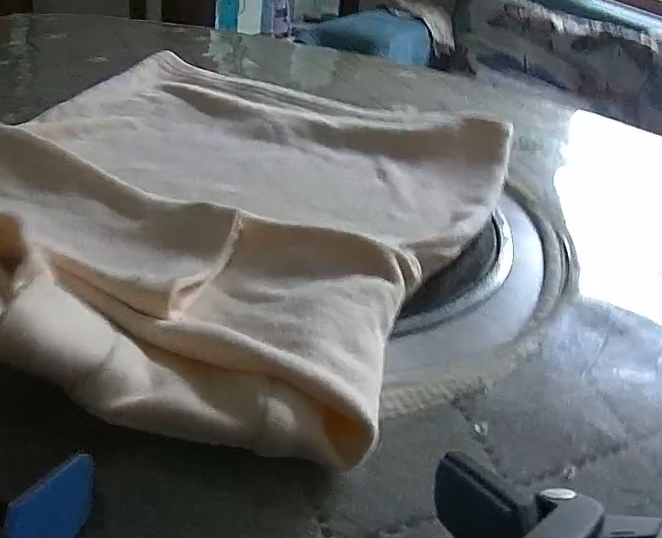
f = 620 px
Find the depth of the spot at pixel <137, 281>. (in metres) around 0.196 metres
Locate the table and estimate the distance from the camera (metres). <637, 399>, 0.211 metres
